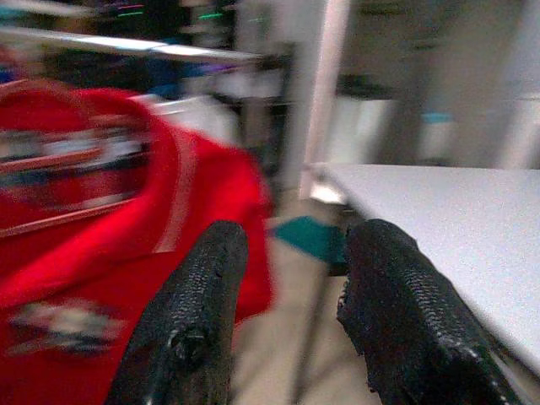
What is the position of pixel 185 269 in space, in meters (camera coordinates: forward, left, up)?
(0.070, 0.017, -0.015)

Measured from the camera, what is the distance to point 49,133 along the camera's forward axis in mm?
276

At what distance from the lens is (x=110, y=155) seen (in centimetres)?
29.4

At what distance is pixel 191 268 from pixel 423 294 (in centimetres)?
4.6

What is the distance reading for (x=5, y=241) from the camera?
0.267 m

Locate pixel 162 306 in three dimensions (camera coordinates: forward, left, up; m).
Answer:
(0.062, 0.020, -0.020)

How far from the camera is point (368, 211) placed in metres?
0.546

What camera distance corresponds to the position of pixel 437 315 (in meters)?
0.060

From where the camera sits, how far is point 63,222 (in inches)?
11.28

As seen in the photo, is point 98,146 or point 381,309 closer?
point 381,309

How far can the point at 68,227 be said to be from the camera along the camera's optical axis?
0.289 metres

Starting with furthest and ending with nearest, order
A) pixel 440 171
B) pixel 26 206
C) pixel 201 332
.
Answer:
pixel 440 171 > pixel 26 206 > pixel 201 332

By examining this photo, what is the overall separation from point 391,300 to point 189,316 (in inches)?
1.62

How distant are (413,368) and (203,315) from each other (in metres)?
0.039

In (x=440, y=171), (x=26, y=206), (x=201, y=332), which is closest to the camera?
(x=201, y=332)

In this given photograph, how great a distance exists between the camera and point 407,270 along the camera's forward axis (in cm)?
7.0

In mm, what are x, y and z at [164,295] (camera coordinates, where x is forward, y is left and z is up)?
(65, 20, -18)

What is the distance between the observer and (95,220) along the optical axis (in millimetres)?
297

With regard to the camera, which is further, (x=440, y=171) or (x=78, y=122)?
(x=440, y=171)

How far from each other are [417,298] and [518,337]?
13.14 inches

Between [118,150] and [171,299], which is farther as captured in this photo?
[118,150]

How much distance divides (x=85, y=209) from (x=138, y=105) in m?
0.102
